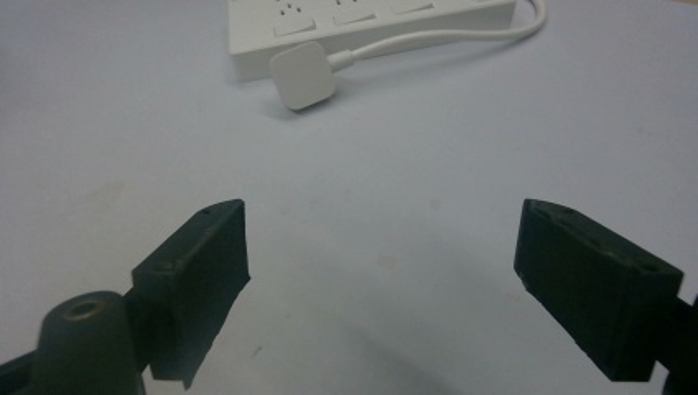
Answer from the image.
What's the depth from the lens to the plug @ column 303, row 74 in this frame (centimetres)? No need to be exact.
Around 23 centimetres

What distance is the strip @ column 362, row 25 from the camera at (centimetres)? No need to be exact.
Around 26 centimetres

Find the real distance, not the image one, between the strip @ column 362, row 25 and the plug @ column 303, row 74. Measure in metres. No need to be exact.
Around 0.07 metres

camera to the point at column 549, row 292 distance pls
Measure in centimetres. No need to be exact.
Around 8 centimetres

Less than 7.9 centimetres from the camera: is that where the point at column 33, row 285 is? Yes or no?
No

